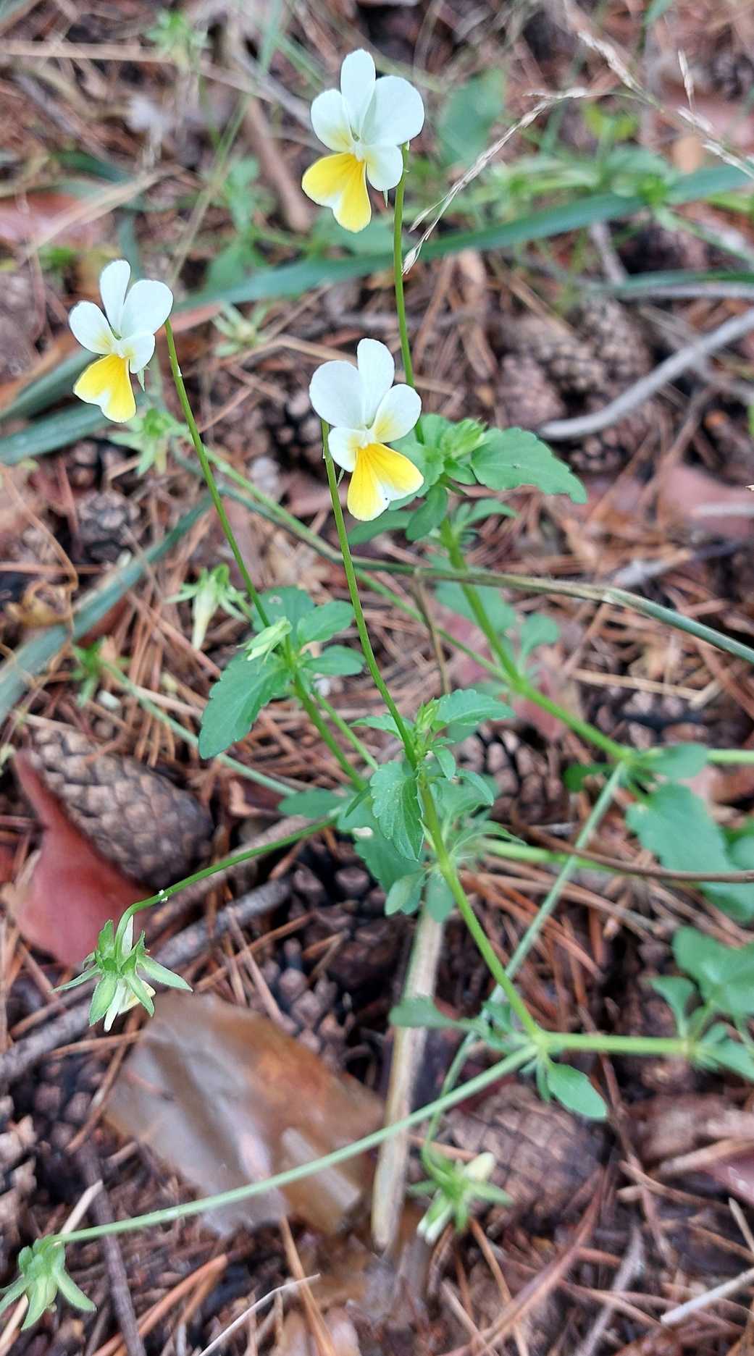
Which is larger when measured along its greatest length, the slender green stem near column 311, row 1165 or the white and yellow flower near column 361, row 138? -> The slender green stem, I'd say.
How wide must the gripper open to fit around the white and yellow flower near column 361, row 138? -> Best guess: 1.3 cm.
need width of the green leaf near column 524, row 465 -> About 0.9 cm, judging by the image.
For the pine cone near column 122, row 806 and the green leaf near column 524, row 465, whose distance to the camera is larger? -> the pine cone
